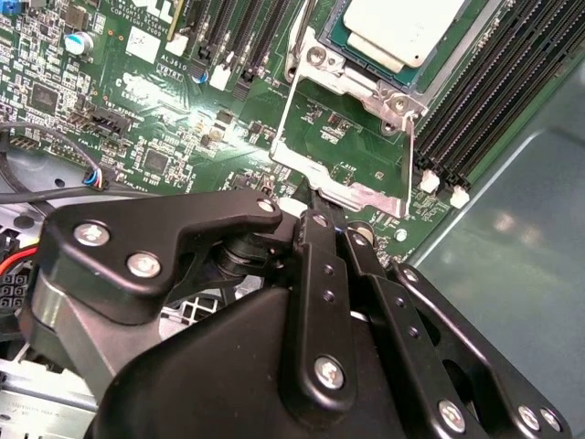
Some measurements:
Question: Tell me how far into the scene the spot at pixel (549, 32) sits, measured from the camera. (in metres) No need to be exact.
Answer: approximately 0.16 m

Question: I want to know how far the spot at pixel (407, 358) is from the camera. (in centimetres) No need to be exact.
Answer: approximately 8 cm

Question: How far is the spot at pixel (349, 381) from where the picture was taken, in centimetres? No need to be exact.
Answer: approximately 6 cm

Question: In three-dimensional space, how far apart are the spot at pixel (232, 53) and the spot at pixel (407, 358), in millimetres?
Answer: approximately 143 mm

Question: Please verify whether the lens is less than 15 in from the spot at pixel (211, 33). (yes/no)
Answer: yes

